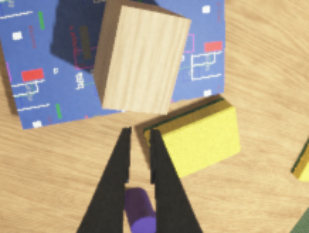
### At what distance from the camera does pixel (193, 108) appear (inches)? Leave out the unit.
14.3

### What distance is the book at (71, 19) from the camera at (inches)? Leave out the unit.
10.0

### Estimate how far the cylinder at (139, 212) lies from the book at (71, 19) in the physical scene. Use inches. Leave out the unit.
8.9

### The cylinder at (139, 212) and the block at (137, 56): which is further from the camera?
cylinder

